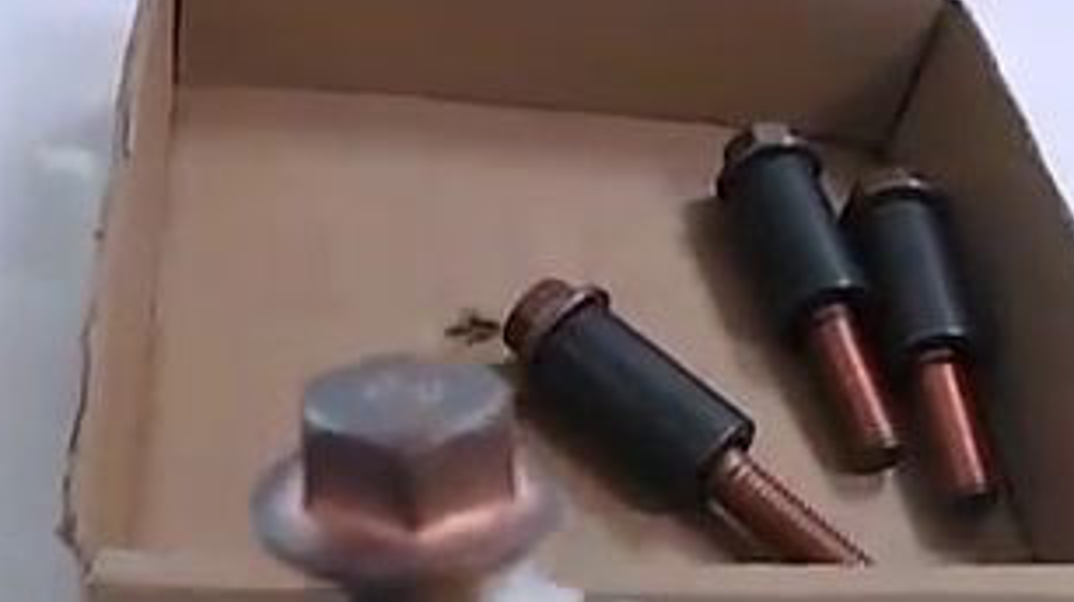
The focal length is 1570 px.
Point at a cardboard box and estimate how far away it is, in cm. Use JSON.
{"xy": [397, 117], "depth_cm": 33.7}
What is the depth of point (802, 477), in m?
0.28
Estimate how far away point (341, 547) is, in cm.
11.0
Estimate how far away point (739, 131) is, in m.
0.34
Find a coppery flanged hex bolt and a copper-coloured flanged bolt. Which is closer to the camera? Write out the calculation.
Coppery flanged hex bolt: at (407, 502), depth ~ 10.8 cm
Copper-coloured flanged bolt: at (592, 372), depth ~ 27.5 cm
Compare the depths: 10.8 < 27.5
Answer: coppery flanged hex bolt
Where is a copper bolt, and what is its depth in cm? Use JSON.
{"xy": [942, 383], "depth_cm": 29.1}
